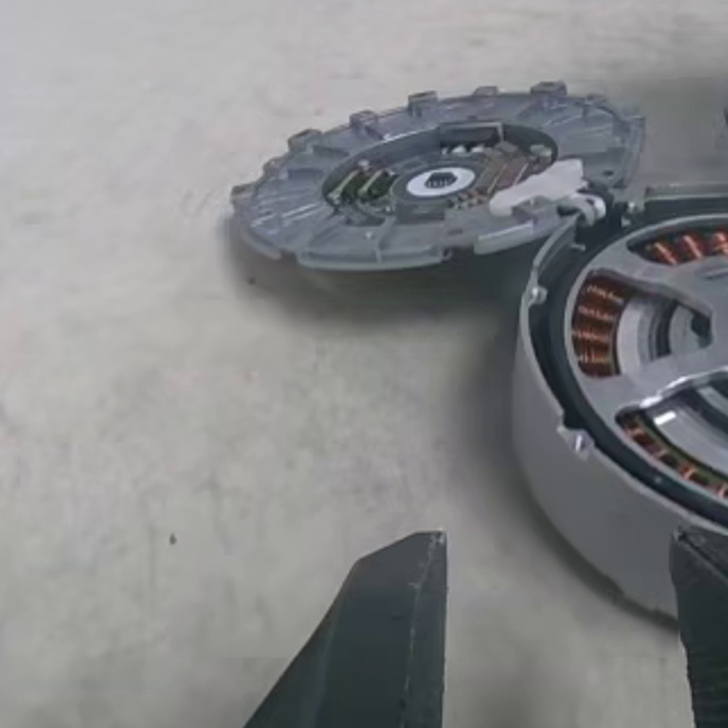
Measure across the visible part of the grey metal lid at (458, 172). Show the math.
True size ≈ 7.3 cm
Endpoints: (237, 213), (643, 138)
Size in pixels = √((643 − 237)² + (213 − 138)²) = 413 px
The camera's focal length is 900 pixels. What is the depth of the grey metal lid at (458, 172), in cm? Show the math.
Depth = focal length × true size ÷ size in pixels = 900 × 7.3 ÷ 413 = 15.9 cm
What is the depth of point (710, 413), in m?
0.116
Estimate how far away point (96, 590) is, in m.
0.119
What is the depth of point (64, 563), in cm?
12.2
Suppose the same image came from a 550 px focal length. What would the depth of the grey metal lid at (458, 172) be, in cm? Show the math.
Depth = focal length × true size ÷ size in pixels = 550 × 7.3 ÷ 413 = 9.7 cm
